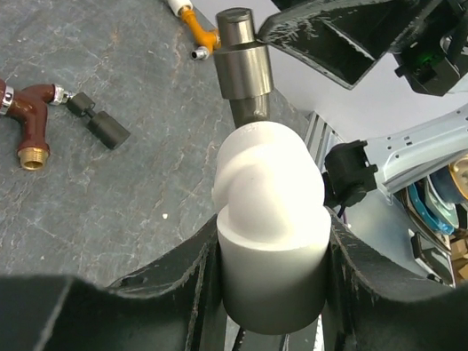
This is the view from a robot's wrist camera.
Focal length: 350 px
Tell me if the white elbow fitting at [273, 216] is wider than 1.4 cm.
yes

From the camera's point of view, is the reddish-brown tap or the white elbow fitting at [273, 216] farther away?
reddish-brown tap

How far from the reddish-brown tap at [24, 105] is the white elbow fitting at [273, 216] (centimetres)?
36.3

Tell me how long the white elbow fitting at [273, 216] is, end to end. In centimetres, please.
7.0

